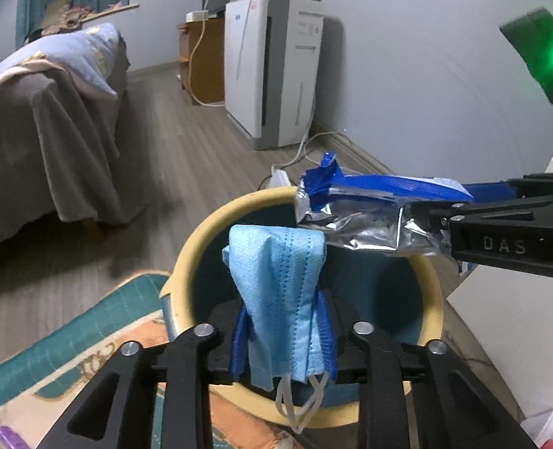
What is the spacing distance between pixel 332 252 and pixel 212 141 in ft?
2.531

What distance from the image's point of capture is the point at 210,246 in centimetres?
24.9

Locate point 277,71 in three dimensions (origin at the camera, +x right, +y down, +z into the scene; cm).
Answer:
(0.0, -49.0, 69.6)

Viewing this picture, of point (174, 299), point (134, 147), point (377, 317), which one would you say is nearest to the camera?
point (174, 299)

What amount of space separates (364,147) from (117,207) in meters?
0.774

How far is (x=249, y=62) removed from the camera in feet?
2.272

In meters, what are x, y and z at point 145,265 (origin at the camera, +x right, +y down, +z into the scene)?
(-0.304, 0.095, 0.516)

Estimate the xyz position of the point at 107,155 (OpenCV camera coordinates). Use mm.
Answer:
(-520, -207, 615)

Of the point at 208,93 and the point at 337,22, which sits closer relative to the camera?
the point at 337,22

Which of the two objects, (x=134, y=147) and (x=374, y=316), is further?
(x=134, y=147)

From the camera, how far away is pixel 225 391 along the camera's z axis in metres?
0.142

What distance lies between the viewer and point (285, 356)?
0.094 metres

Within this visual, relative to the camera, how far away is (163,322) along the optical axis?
0.199 m

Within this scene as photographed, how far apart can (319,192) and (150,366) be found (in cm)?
14.2

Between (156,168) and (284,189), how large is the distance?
67.2 cm

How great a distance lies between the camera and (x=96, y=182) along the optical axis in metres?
0.465

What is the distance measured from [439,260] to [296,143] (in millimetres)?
663

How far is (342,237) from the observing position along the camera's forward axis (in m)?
0.174

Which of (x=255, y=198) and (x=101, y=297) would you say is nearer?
(x=255, y=198)

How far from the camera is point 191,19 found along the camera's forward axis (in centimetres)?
90.3

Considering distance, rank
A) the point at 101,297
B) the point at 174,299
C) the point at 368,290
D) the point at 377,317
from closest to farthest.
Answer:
1. the point at 174,299
2. the point at 377,317
3. the point at 368,290
4. the point at 101,297

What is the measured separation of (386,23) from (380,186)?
0.676 metres

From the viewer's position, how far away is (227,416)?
0.484 ft
